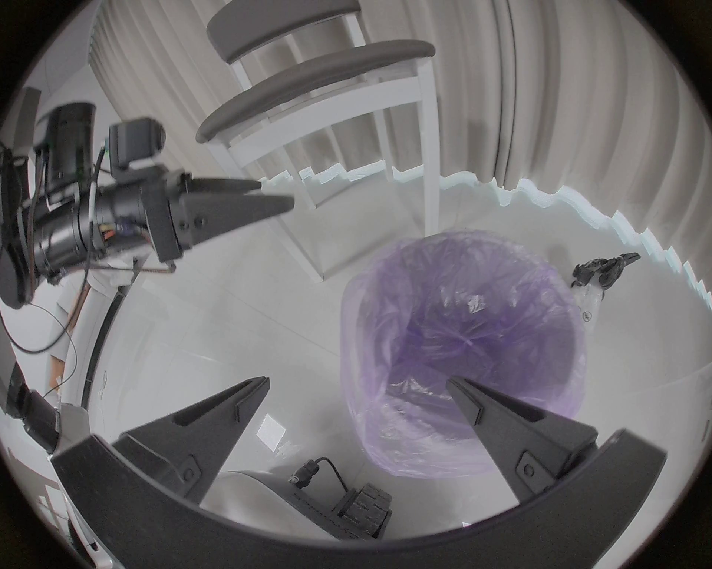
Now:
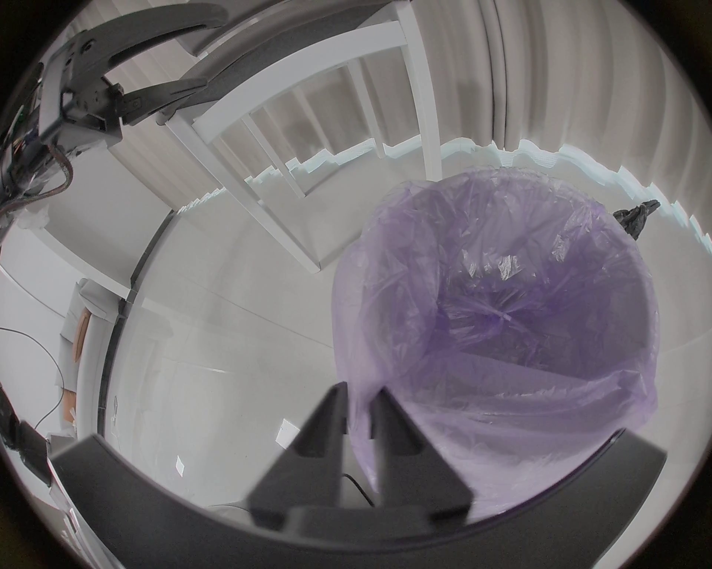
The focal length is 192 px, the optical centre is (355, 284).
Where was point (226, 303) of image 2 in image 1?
[232, 298]
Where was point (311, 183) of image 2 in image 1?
[323, 196]
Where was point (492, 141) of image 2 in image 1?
[493, 178]
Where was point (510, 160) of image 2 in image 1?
[508, 197]
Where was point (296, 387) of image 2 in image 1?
[291, 381]
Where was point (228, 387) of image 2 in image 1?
[227, 375]
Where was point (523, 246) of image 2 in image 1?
[488, 289]
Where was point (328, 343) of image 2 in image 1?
[323, 346]
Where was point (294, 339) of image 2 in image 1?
[293, 339]
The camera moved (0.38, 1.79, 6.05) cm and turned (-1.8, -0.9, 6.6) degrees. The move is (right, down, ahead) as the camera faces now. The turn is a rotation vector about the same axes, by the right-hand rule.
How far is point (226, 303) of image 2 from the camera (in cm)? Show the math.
Match in image 1: (232, 298)
Lens distortion: too large to triangulate
Depth ≈ 55.8 cm
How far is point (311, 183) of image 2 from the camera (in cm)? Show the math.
Match in image 1: (323, 196)
Lens distortion: too large to triangulate
Depth ≈ 71.4 cm
